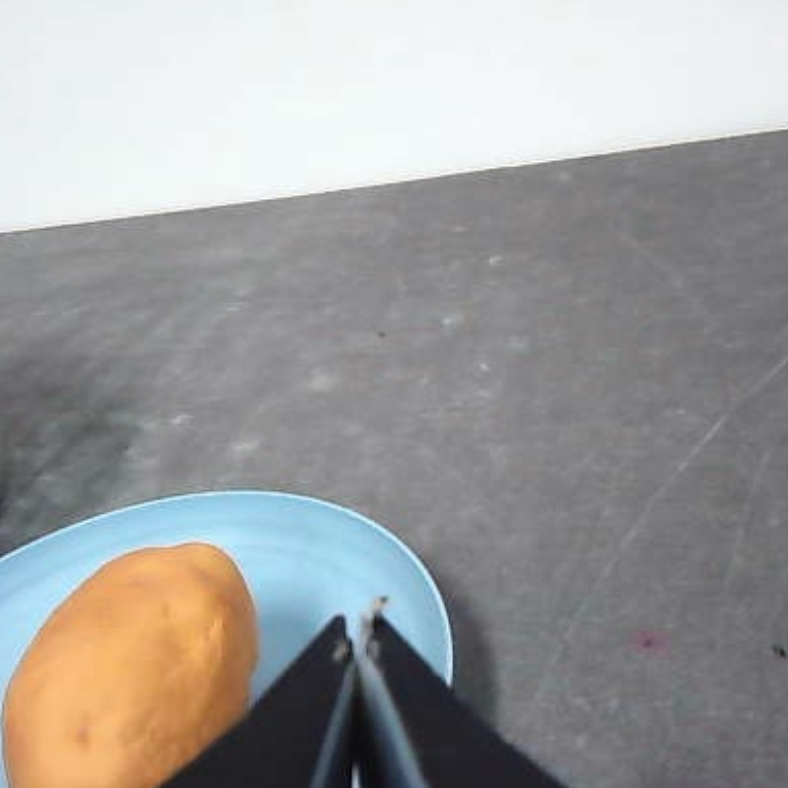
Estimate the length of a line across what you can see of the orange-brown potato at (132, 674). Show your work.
Physical size ≈ 8.2 cm
Opposite edges: (9, 781), (243, 580)
Size in pixels = √((243 − 9)² + (781 − 580)²) = 308 px
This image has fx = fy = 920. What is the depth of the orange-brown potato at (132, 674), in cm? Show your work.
Distance = focal length × physical size ÷ size in pixels = 920 × 8.2 ÷ 308 = 24.5 cm
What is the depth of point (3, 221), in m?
0.85
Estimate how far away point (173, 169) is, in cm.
78.9
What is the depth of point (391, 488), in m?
0.39
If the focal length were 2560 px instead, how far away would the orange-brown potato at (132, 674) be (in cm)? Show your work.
Distance = focal length × physical size ÷ size in pixels = 2560 × 8.2 ÷ 308 = 68.2 cm
